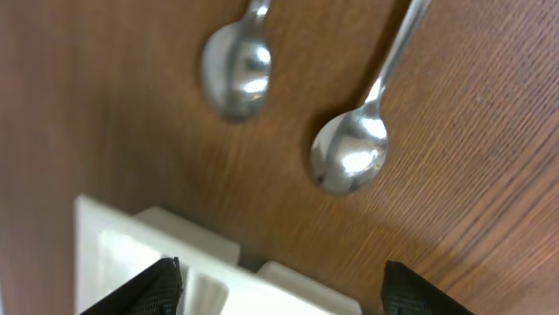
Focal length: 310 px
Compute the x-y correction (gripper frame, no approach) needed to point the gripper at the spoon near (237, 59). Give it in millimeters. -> The gripper should go 24 millimeters left and 51 millimeters up.
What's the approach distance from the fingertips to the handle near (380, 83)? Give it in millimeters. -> 101 millimeters forward.
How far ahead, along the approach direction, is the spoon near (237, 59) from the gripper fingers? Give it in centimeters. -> The spoon near (237, 59): 11.6 centimeters.
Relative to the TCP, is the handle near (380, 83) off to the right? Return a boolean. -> True
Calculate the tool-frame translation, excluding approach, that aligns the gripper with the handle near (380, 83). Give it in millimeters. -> You'd move 56 millimeters right and 40 millimeters up.
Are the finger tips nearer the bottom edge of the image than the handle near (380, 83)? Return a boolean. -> True.
